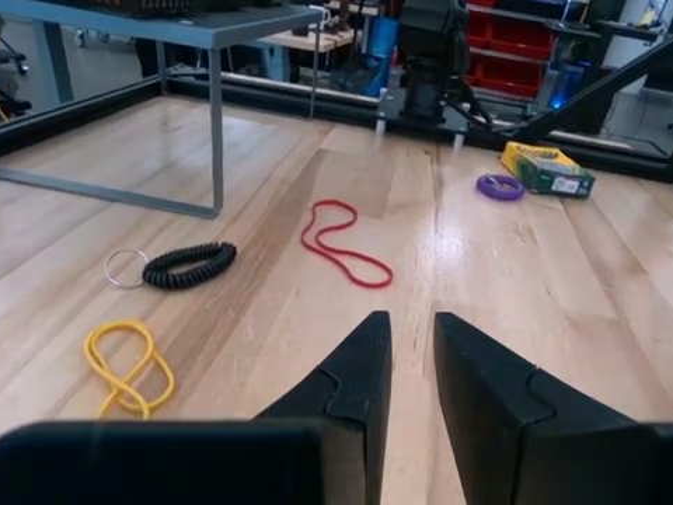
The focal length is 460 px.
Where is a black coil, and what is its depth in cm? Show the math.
Position in the image: (189, 264)
Opposite edges: (142, 278), (235, 256)
Span in pixels = sqrt((235 - 142)**2 + (278 - 256)**2) = 96 px
Real span ~ 5.8 cm
Distance = focal length * real span / span in pixels = 460 * 5.8 / 96 = 27.8 cm
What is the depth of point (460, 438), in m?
0.08
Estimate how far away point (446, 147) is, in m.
0.60
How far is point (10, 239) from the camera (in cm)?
29.7
